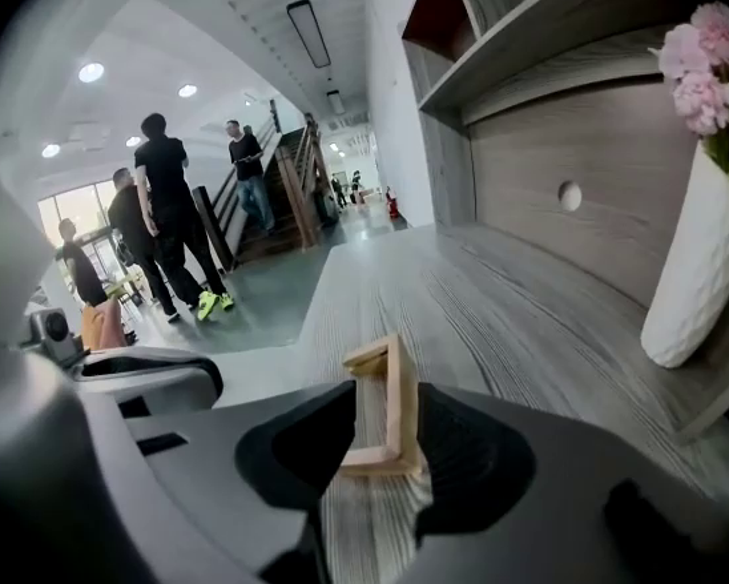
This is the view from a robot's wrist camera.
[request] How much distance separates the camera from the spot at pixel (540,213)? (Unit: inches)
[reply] ~11.0 inches
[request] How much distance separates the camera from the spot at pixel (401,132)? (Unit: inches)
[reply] ~51.5 inches
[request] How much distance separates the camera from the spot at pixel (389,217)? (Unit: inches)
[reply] ~116.9 inches
